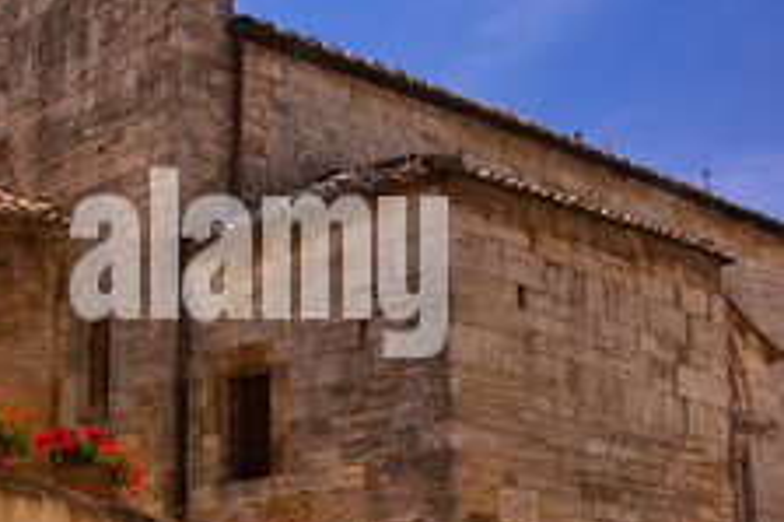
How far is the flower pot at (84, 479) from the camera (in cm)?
721.7
